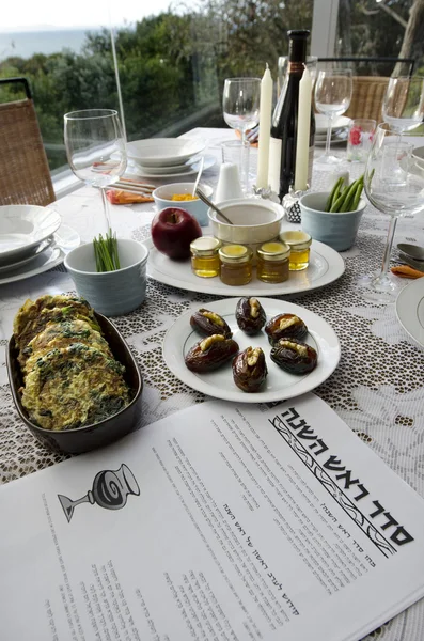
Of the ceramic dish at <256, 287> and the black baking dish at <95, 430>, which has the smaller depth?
The black baking dish is nearer.
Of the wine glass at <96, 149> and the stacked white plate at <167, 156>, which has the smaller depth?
The wine glass is nearer.
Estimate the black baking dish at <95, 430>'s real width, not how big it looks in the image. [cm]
Roughly 14.9 cm.
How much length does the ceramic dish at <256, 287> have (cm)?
I make the ceramic dish at <256, 287> about 28.4 cm.
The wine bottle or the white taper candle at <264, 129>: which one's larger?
In real life, the wine bottle.
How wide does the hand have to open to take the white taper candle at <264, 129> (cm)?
It's about 1.9 cm across.
